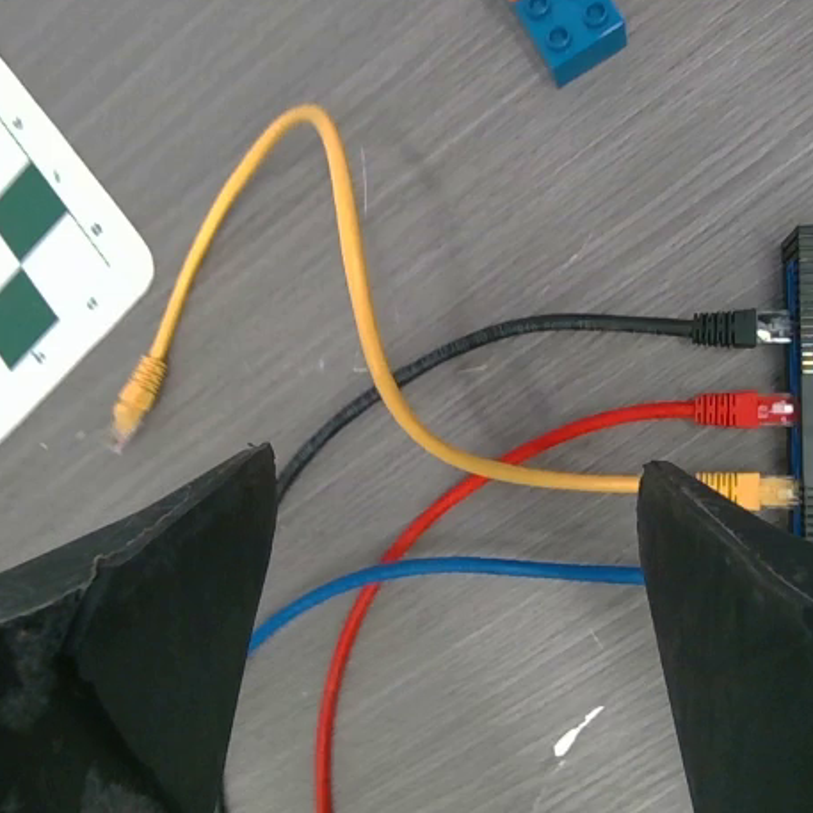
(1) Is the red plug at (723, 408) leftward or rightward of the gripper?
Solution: Right.
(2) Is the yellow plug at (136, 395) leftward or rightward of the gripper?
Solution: Left.
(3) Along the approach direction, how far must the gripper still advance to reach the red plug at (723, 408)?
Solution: 8.7 centimetres.
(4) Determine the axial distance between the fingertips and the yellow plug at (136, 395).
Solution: 12.9 centimetres.
